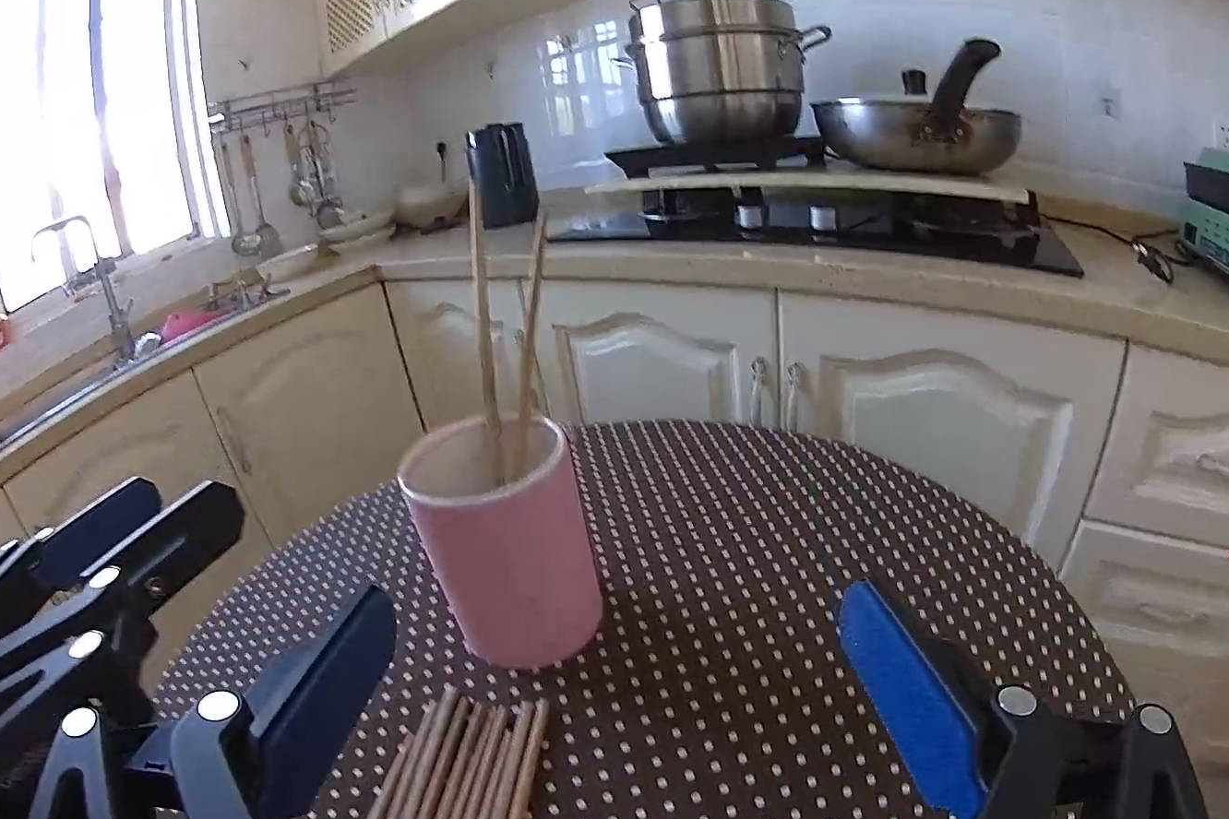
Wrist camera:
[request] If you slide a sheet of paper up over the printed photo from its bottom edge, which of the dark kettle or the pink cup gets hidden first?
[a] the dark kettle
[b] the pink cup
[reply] b
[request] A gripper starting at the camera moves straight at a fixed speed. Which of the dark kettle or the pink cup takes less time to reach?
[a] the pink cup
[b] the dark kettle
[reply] a
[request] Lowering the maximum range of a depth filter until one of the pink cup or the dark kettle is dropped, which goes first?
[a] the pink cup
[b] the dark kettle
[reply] b
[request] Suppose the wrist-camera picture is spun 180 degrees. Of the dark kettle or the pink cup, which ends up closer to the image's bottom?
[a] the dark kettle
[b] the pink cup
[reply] a
